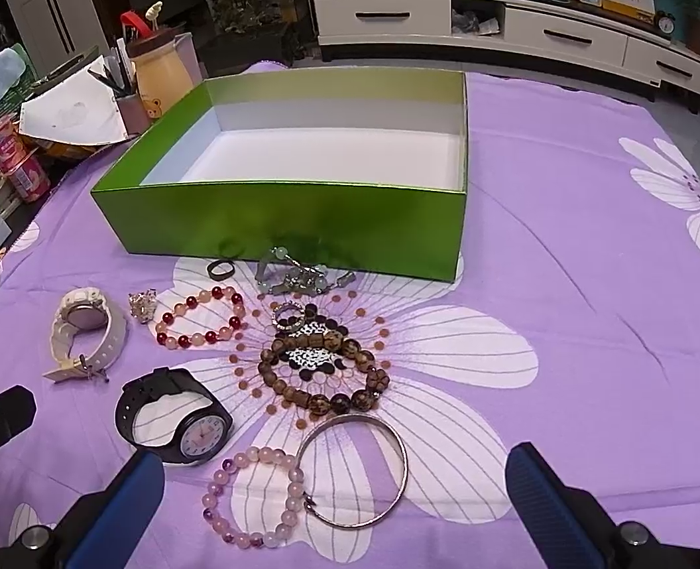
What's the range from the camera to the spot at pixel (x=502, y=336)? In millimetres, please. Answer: 240 mm.
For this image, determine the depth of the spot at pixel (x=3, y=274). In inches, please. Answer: 13.5 in.
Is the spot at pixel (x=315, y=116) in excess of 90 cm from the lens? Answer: Nope.
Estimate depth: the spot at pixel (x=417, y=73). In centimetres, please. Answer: 35.2 cm.
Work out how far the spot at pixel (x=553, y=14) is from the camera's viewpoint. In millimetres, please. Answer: 1354 mm.
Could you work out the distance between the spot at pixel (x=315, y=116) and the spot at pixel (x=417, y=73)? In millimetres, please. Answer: 119 mm.
